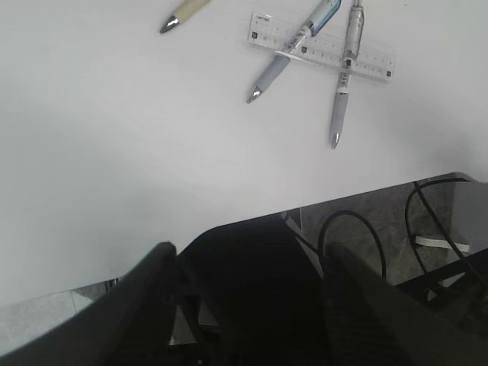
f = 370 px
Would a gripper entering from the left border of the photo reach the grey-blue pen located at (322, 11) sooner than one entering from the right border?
no
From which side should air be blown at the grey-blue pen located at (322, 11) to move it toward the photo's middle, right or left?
right
